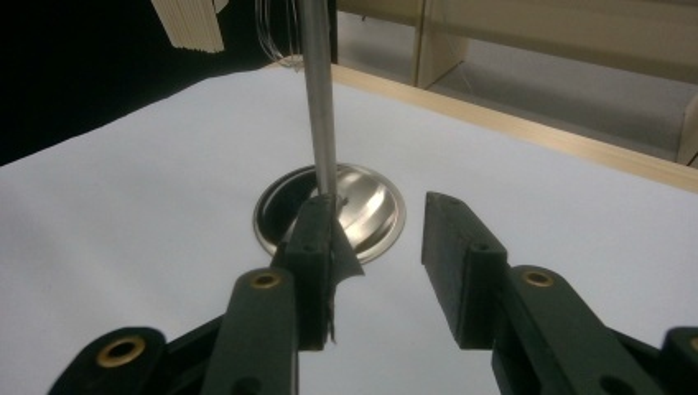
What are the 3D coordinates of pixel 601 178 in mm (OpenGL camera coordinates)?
(270, 20, -379)

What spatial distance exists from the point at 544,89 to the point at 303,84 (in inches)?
71.16

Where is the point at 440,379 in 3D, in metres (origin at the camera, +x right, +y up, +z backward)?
(0.060, -0.120, -0.234)

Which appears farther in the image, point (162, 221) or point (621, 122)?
point (621, 122)

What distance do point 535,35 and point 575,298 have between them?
168.0cm

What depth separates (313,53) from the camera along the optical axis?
248mm

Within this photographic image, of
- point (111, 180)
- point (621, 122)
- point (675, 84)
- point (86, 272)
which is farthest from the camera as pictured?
point (675, 84)

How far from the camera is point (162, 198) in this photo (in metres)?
0.373

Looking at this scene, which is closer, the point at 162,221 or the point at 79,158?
the point at 162,221

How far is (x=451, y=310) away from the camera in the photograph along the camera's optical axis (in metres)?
0.081

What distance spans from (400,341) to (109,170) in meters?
0.372

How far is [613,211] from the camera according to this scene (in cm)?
34.4

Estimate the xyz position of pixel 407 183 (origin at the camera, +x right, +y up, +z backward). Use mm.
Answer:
(63, 14, -381)

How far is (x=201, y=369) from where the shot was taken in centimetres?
6.4

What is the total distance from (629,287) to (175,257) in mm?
379

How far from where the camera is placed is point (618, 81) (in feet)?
6.445

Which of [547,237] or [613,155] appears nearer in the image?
[547,237]

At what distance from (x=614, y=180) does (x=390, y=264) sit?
26.7cm

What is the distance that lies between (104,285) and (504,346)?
0.327 m

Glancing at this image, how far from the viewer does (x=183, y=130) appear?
0.466 m

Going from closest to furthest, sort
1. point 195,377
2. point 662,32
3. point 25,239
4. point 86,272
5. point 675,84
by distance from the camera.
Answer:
point 195,377
point 86,272
point 25,239
point 662,32
point 675,84

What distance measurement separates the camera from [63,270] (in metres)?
0.307

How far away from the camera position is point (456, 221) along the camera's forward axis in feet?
0.278
